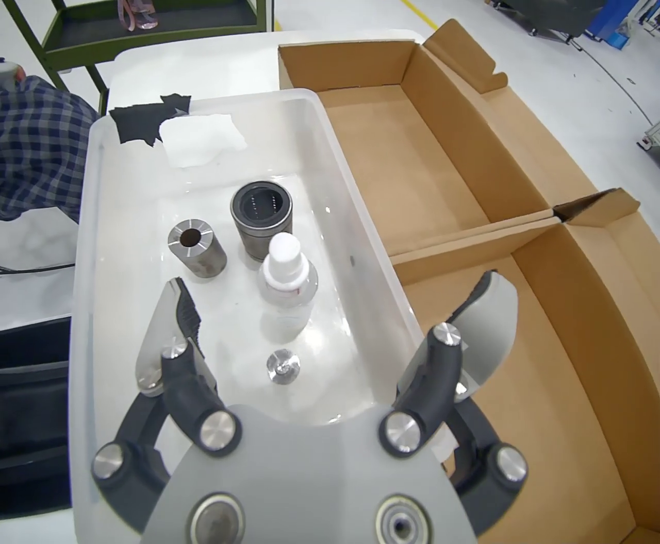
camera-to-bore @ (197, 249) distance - 20.9 cm
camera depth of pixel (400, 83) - 40.6 cm
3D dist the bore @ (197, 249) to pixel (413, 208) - 24.5 cm
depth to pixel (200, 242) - 21.1 cm
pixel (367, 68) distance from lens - 37.2 cm
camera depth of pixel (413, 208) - 30.4 cm
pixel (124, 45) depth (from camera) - 65.0 cm
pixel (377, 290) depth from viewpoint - 17.6 cm
